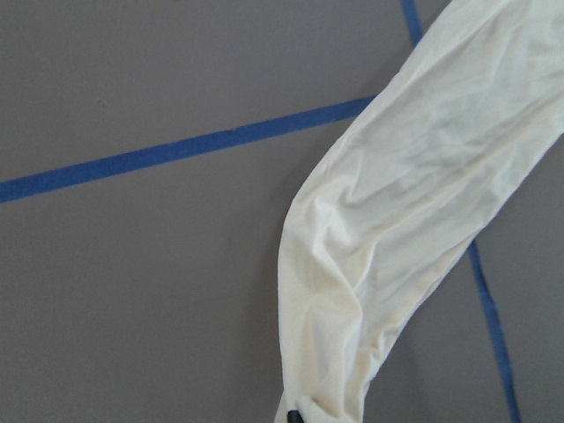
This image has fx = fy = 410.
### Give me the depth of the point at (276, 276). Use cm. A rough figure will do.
about 21 centimetres

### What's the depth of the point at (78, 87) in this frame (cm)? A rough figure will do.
about 18 centimetres

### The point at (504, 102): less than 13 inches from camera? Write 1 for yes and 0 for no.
1

